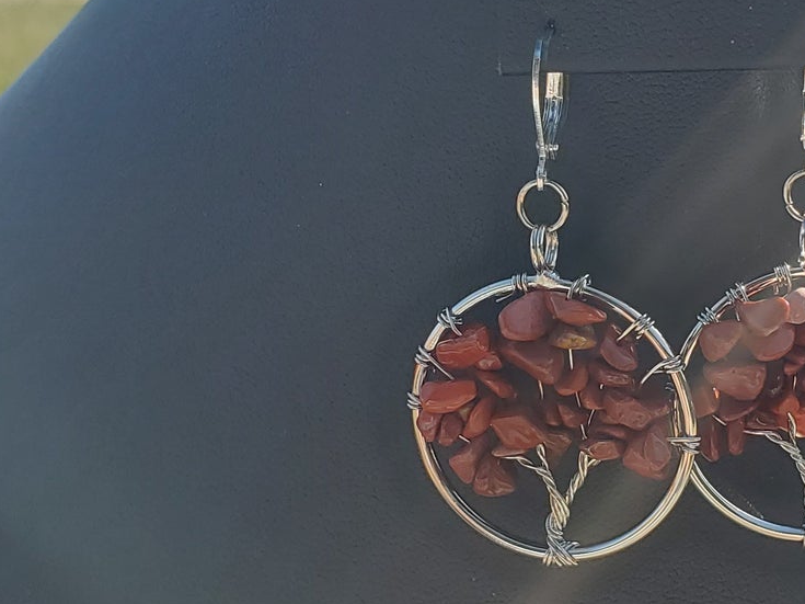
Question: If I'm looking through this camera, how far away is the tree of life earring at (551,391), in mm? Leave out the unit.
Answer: 227

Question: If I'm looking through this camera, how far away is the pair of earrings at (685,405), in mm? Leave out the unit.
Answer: 227

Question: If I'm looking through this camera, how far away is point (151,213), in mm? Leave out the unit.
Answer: 256

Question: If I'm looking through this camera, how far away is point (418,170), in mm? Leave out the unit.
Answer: 244

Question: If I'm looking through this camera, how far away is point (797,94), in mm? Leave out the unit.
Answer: 242

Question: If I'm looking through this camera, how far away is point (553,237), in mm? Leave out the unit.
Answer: 238

